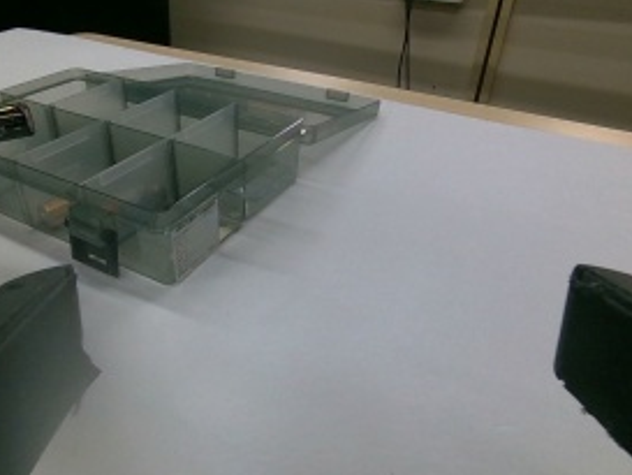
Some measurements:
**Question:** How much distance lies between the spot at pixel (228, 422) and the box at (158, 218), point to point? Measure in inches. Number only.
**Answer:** 3

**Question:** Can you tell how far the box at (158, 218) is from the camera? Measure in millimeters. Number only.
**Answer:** 206

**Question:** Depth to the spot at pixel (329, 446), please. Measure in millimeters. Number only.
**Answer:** 167

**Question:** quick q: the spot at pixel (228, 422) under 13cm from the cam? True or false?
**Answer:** false

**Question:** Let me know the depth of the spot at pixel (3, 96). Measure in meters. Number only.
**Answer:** 0.32

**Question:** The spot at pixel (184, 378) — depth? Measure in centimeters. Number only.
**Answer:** 18

